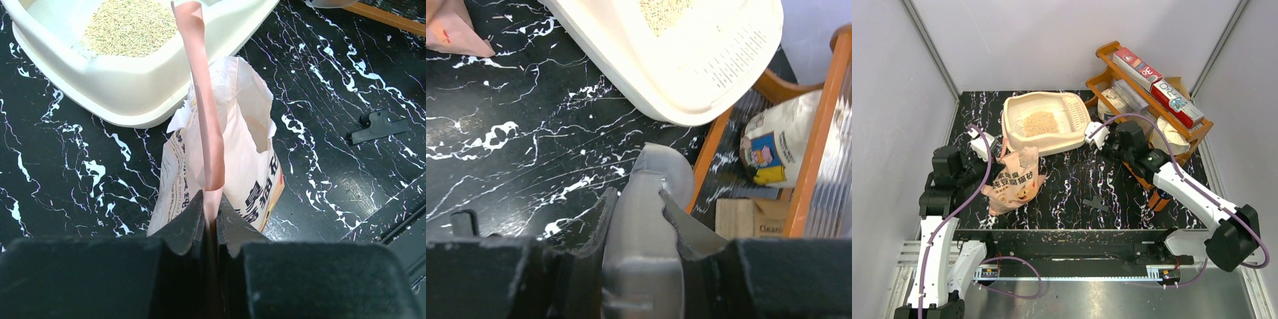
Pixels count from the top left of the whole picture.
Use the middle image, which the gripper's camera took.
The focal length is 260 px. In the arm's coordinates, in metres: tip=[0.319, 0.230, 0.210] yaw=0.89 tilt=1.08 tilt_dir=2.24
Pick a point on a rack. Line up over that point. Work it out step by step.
Rack: at (819, 133)
Where the gripper would land: (638, 196)
Offset right in the image: about 0.224 m
Offset up in the image: about 0.070 m
Image right, in the arm's axes = (cos(yaw), sin(yaw)) = (cos(0.89), sin(0.89)) = (0.629, 0.777)
Image up, in the arm's axes = (-sin(yaw), cos(yaw)) = (-0.777, 0.629)
Move = offset right * image right + offset up * image up = 0.224 * (0.629, 0.777) + 0.070 * (-0.777, 0.629) = (0.087, 0.218) m
Goal = tip + move = (0.319, 0.230) + (0.087, 0.218) = (0.406, 0.448) m
Length of the move = sqrt(0.087^2 + 0.218^2) = 0.235 m
Lined up before moving (within 0.02 m)? 0.235 >= 0.02, so no
